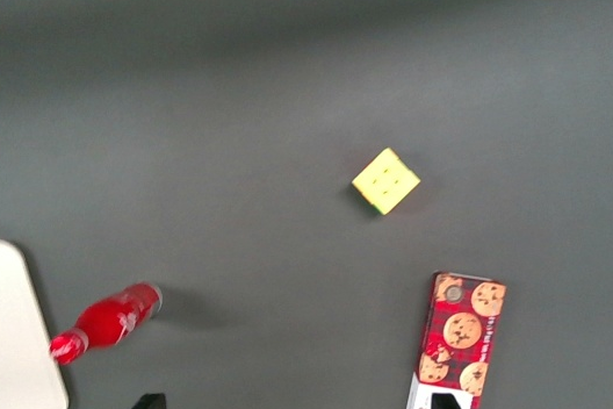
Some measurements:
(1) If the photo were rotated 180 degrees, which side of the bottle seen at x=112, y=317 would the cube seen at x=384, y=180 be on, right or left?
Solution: left
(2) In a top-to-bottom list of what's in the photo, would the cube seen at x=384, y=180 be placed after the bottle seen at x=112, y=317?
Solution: no
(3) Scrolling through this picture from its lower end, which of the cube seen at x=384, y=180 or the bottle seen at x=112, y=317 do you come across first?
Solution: the bottle
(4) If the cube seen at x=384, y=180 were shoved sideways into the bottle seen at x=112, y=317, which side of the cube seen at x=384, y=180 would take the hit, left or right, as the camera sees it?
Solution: left
